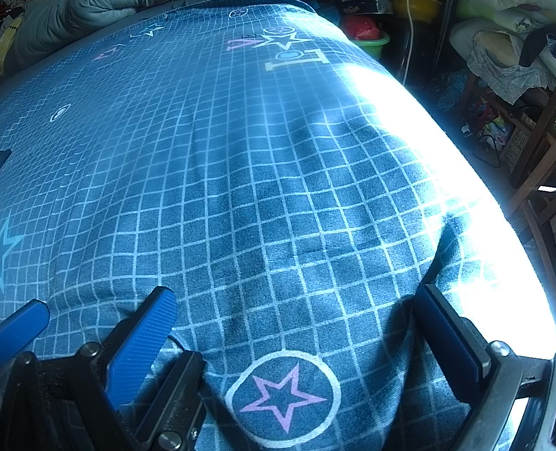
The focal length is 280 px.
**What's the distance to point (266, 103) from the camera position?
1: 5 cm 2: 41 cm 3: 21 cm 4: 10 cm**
3

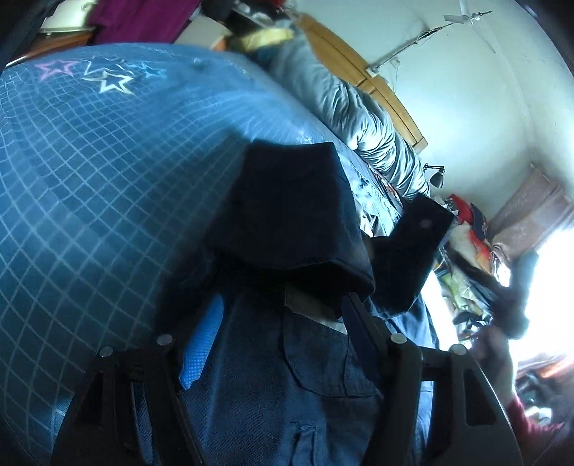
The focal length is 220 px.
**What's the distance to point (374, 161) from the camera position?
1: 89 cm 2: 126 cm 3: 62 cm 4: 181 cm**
2

